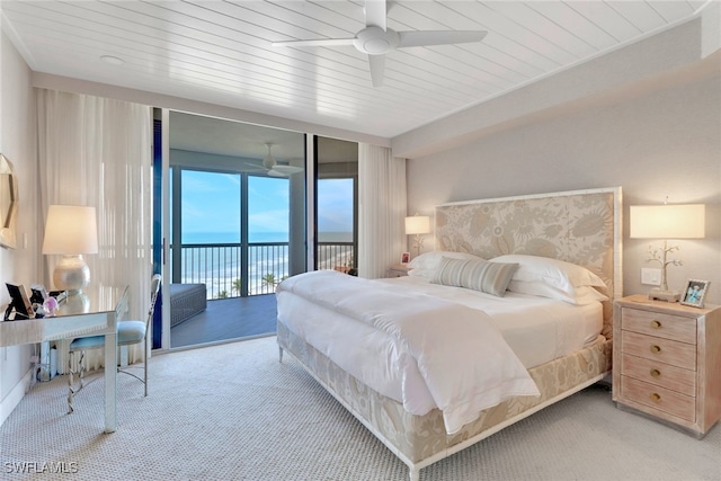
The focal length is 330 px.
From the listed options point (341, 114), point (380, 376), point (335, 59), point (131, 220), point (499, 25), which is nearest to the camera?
point (380, 376)

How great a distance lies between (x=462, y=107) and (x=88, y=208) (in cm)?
349

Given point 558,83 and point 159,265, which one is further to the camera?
point 159,265

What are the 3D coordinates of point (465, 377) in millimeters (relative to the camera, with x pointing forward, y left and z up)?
(1494, -472, -616)

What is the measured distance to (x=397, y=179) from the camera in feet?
15.8

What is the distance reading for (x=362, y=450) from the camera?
74.7 inches

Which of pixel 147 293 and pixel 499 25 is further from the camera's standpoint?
pixel 147 293

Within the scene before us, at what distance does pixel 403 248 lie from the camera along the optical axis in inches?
193

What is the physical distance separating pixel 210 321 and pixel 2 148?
273 cm

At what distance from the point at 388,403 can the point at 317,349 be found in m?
0.84

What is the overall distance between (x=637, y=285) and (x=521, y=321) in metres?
1.31

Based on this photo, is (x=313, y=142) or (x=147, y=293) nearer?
(x=147, y=293)

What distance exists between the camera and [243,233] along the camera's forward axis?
4.84 meters

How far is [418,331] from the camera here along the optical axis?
1.53 m

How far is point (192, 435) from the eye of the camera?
204 cm

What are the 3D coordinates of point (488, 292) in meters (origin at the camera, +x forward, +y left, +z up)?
(2.76, -1.06, -0.43)

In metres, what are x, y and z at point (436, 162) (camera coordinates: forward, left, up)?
(4.41, -1.01, 1.03)

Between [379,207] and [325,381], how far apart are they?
281 cm

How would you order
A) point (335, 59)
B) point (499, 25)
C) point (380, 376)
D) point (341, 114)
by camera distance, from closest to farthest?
point (380, 376) < point (499, 25) < point (335, 59) < point (341, 114)

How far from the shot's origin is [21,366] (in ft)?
8.04

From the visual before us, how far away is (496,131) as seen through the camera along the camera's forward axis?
3488mm

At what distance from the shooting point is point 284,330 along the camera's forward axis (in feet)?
9.89

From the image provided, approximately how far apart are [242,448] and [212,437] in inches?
9.7
